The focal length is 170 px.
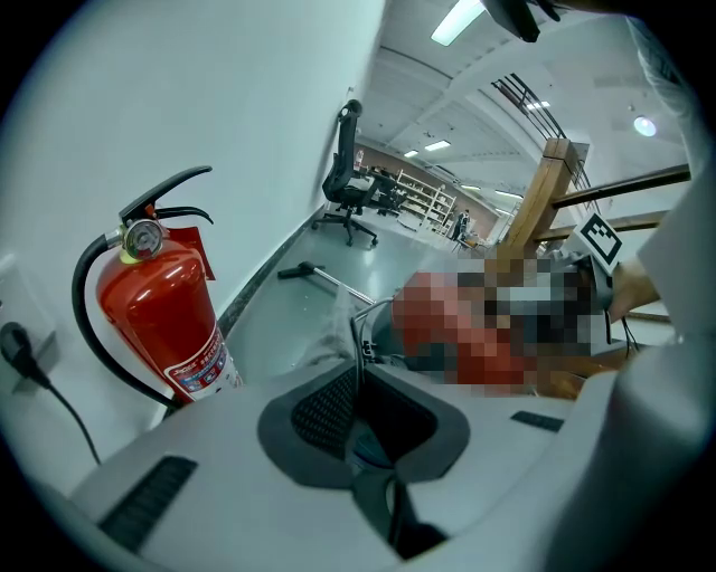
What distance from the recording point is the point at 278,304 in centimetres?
63.8

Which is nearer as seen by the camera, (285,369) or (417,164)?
(285,369)

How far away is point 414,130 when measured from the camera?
3.439 meters

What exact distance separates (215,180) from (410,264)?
157.8 centimetres

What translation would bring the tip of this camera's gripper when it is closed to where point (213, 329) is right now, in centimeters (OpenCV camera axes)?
(-19.6, 0.7, 6.8)

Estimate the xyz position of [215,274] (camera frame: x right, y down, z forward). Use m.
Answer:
(-0.355, -0.022, 0.351)

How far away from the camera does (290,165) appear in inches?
24.56

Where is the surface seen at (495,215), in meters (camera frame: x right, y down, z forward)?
(4.347, -2.146, 4.213)

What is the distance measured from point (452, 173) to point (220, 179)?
6473 millimetres

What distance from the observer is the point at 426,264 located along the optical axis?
1.812 m

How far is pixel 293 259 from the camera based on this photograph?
0.949m

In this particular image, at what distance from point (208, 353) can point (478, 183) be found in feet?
22.221

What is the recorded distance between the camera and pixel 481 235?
14.795ft

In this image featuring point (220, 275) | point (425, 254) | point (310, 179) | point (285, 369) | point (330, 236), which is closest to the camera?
point (220, 275)

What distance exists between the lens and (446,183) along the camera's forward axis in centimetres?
458.7

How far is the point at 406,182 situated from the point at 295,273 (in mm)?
5223

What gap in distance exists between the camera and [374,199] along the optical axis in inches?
51.91

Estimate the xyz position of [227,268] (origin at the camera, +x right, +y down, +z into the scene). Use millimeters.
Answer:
(-364, -41, 407)

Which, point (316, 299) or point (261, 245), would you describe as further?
point (316, 299)

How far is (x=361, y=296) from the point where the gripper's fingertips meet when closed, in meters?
0.645

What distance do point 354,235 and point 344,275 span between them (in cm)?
87.2

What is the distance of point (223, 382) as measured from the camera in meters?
0.210

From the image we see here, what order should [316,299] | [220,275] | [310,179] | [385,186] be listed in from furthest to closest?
1. [385,186]
2. [310,179]
3. [316,299]
4. [220,275]

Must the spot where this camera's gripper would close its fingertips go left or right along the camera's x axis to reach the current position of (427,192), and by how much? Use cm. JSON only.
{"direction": "right", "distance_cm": 217.5}

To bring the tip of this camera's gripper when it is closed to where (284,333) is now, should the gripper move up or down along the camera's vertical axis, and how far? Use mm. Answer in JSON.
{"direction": "down", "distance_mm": 122}

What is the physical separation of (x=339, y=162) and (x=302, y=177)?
52.1cm

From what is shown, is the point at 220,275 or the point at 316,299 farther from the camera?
the point at 316,299
